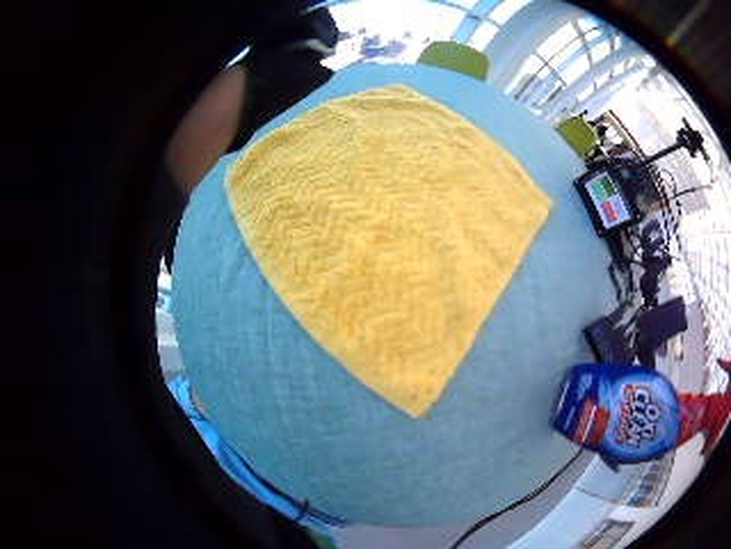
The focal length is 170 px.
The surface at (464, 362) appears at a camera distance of 123 mm.
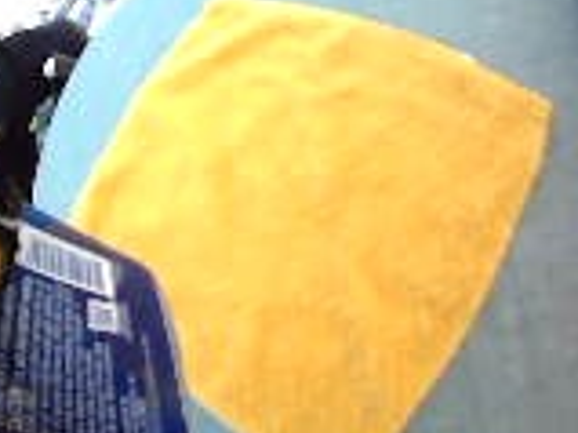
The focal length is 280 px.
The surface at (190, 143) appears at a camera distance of 207 mm.
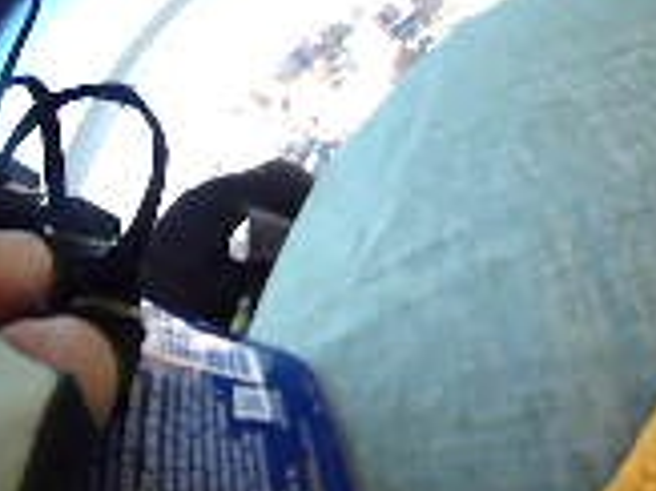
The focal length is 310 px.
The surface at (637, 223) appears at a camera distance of 59 mm.
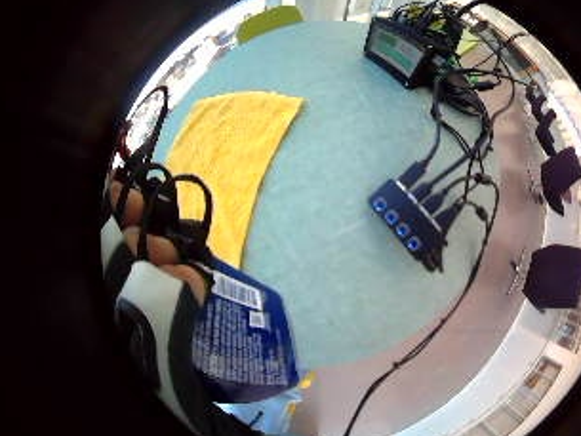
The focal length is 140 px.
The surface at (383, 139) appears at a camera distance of 142 mm.
